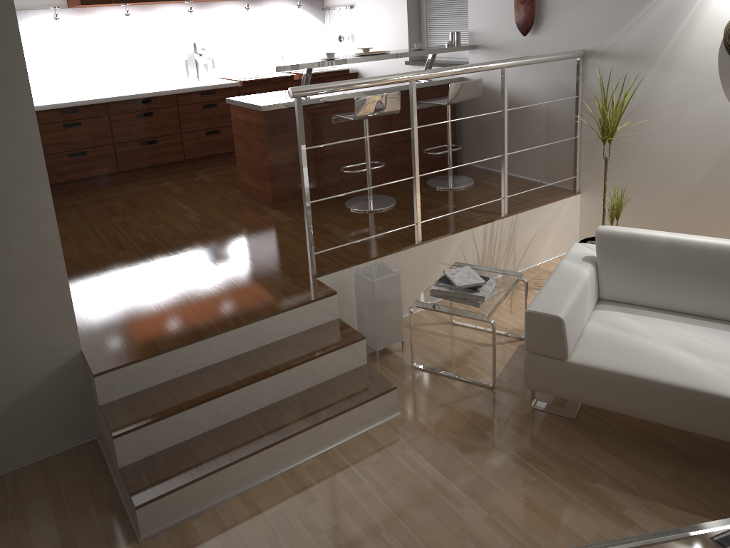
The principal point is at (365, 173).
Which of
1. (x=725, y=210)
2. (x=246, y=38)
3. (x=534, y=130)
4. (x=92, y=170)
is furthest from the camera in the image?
(x=246, y=38)

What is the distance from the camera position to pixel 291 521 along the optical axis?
7.81 ft

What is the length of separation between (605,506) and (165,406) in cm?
179

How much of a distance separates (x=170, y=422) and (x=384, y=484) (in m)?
0.92

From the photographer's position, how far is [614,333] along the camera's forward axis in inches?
110

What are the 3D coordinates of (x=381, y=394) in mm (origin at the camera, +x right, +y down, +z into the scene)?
(77, 1017, 2886)

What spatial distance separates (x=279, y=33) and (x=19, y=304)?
484 centimetres

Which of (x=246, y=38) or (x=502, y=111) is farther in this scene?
(x=246, y=38)

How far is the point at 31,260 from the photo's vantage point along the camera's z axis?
8.67 ft

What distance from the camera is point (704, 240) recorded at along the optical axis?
2.90m

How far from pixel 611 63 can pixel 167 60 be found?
4.25 m

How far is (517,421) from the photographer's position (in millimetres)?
2867

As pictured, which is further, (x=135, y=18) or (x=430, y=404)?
(x=135, y=18)

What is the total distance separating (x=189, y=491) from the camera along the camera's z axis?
2413 millimetres

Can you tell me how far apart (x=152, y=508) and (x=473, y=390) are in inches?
61.2

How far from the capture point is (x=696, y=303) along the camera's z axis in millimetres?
2897

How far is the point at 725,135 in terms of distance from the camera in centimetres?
372

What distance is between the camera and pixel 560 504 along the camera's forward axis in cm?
238

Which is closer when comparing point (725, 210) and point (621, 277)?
point (621, 277)

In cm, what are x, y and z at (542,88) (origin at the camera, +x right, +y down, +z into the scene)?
(136, -65, 479)

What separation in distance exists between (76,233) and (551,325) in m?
3.35

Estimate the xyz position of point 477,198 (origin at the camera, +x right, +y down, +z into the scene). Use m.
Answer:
(0.84, 0.18, 4.66)

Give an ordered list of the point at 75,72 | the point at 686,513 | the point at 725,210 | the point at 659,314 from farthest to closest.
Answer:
the point at 75,72 > the point at 725,210 > the point at 659,314 > the point at 686,513
